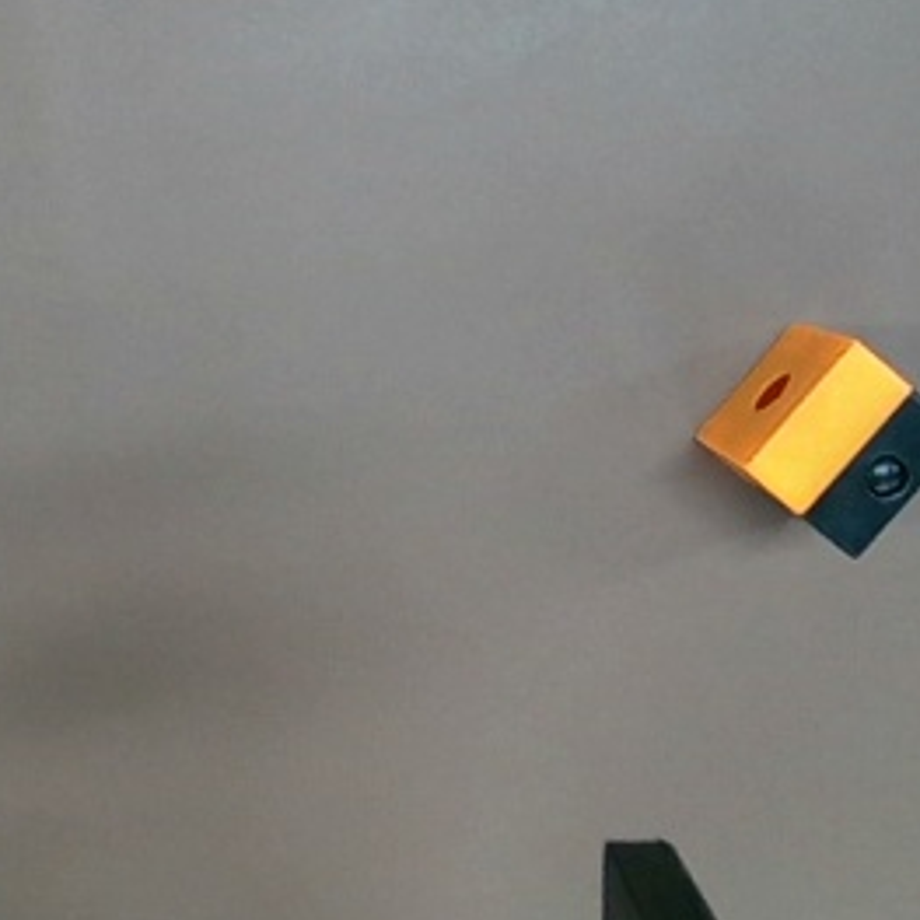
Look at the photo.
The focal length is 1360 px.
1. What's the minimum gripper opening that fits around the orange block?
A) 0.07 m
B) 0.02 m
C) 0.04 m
A) 0.07 m
